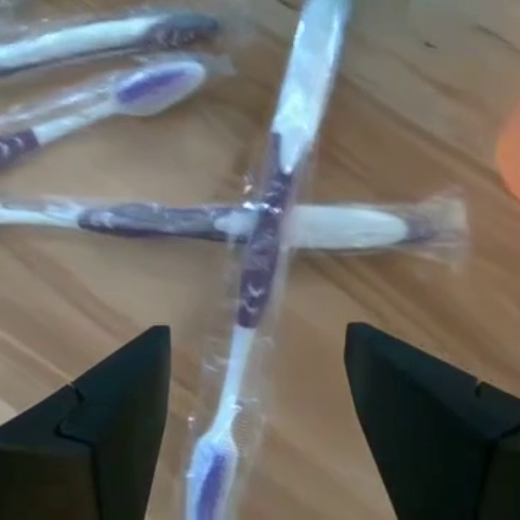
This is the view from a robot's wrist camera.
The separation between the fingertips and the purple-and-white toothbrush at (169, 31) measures 11.8 centimeters.
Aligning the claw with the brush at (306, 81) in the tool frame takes 1.5 centimeters right and 5.7 centimeters up.
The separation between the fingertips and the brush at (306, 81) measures 8.2 centimeters.
